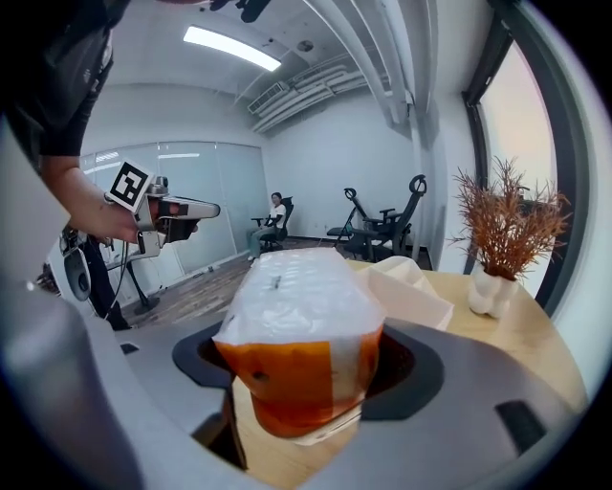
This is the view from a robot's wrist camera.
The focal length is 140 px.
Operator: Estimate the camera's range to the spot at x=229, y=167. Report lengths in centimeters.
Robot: Depth: 254 centimeters.
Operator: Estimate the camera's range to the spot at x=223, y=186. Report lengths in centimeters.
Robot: Depth: 251 centimeters.
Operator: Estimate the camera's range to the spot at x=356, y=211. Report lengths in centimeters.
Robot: Depth: 209 centimeters.
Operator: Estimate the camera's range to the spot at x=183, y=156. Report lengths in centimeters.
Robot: Depth: 184 centimeters.
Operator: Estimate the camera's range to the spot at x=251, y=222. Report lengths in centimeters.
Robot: Depth: 309 centimeters.
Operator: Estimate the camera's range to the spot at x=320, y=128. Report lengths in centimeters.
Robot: Depth: 228 centimeters.
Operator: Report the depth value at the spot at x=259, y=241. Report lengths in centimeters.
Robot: 256 centimeters from the camera.
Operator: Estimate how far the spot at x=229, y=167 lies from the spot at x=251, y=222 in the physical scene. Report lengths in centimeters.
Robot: Close to 126 centimeters.
